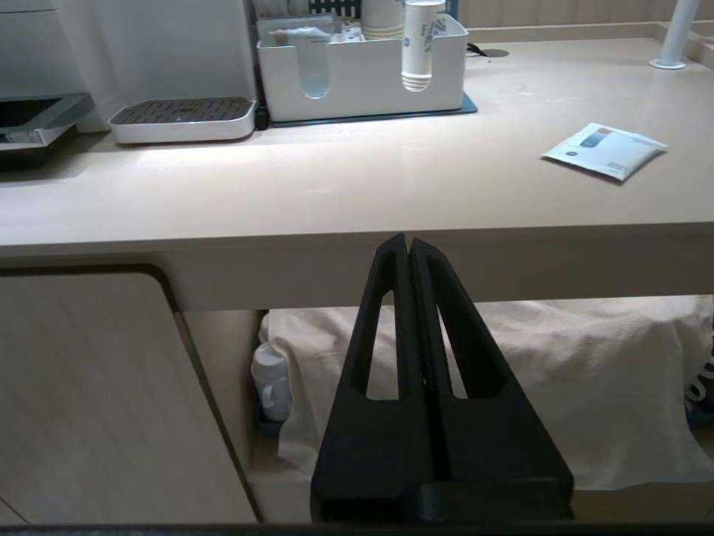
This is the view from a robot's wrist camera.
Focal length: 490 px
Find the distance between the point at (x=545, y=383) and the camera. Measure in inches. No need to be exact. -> About 30 inches.
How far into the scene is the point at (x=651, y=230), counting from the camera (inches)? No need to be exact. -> Close to 18 inches.
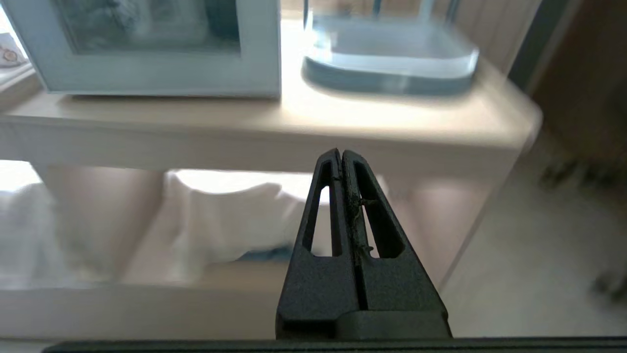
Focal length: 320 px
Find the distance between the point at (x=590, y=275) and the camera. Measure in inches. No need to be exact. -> About 54 inches.
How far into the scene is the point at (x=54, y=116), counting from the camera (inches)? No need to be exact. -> Close to 19 inches.
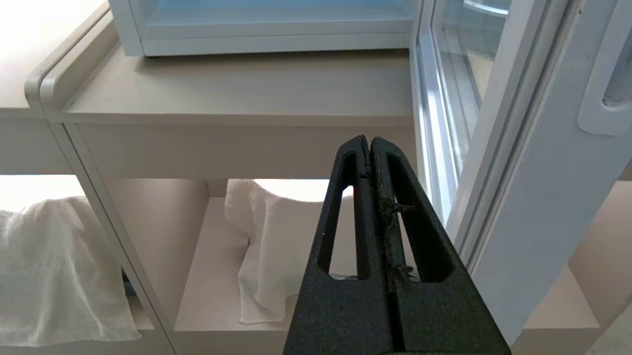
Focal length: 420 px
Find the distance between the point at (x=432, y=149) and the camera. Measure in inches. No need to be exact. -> About 13 inches.
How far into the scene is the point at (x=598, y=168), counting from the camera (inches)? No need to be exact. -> Close to 6 inches.
